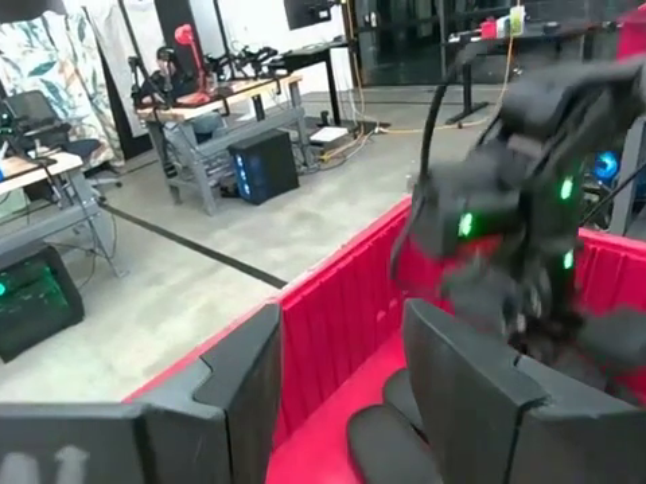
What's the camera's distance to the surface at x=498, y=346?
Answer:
Somewhere near 8.1cm.
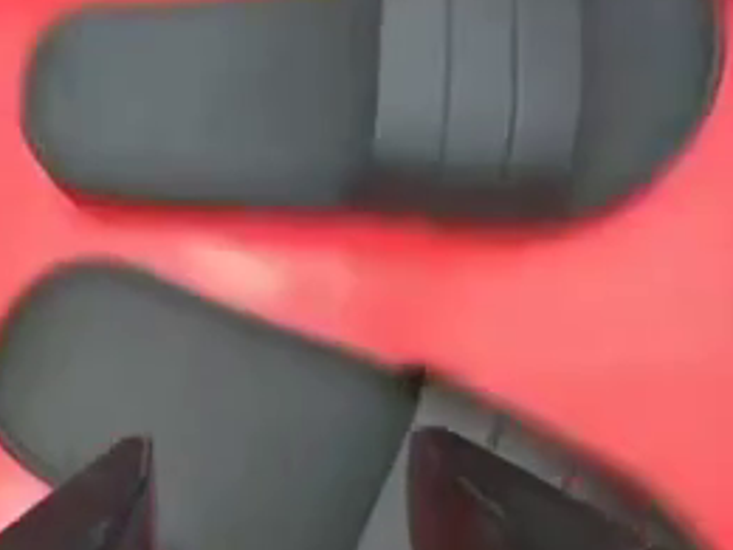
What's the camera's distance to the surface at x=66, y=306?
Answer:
Somewhere near 28.9cm.
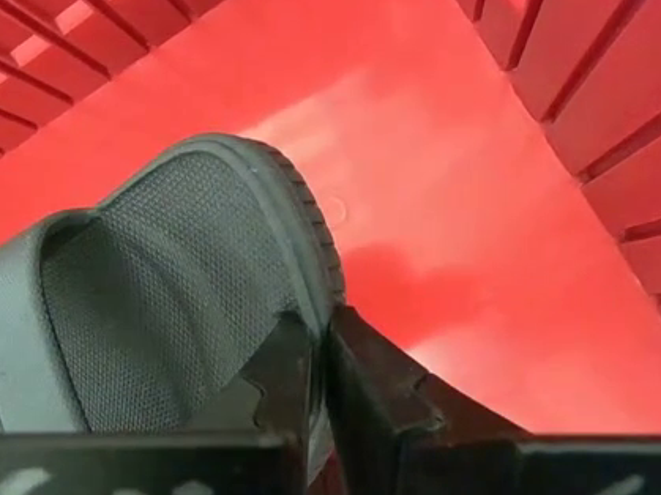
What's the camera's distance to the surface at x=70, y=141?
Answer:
Somewhere near 32.2cm.
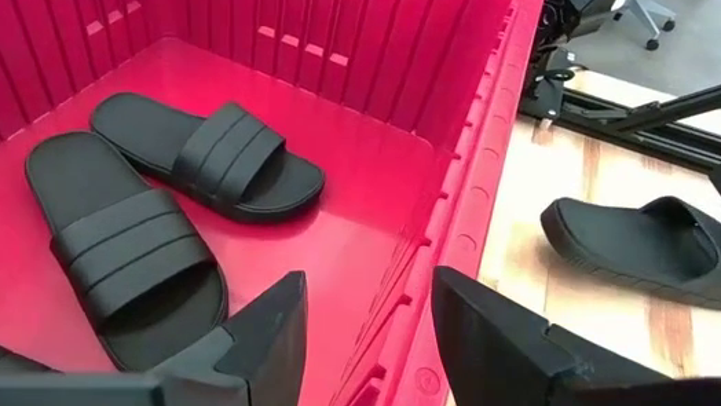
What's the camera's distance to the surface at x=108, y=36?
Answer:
Somewhere near 48.6cm.
